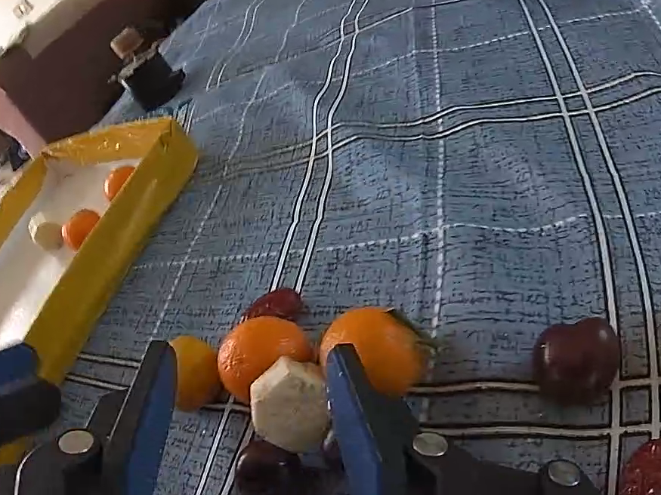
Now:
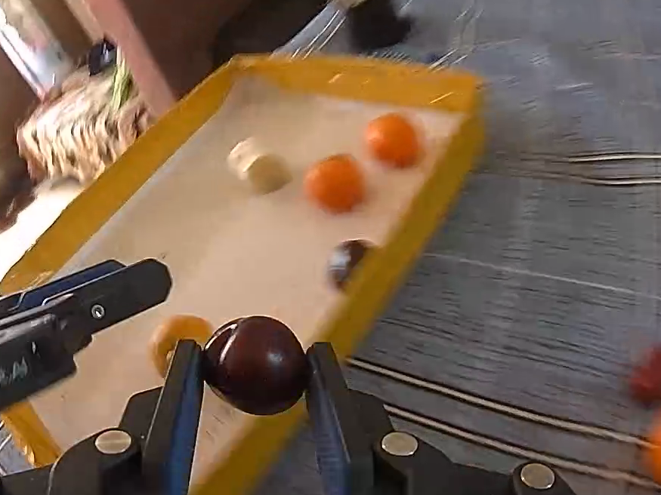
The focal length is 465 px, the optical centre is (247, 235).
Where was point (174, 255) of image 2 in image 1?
[1, 309]
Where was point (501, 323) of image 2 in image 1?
[168, 305]
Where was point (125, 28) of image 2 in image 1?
[18, 123]
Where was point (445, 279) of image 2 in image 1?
[141, 282]
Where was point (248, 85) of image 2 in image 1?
[57, 166]
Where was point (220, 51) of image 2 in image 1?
hidden
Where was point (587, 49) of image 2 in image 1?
[310, 48]
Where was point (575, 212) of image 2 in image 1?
[243, 201]
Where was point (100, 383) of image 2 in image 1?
out of view
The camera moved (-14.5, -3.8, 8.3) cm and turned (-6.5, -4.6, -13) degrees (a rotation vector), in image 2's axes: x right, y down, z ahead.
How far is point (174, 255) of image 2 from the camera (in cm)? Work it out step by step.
Same point in image 1: (1, 309)
Lens distortion: too large to triangulate
Depth by eye ≈ 30.9 cm
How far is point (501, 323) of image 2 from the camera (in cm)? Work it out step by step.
Same point in image 1: (168, 305)
Lens distortion: too large to triangulate
Depth by eye ≈ 18.6 cm
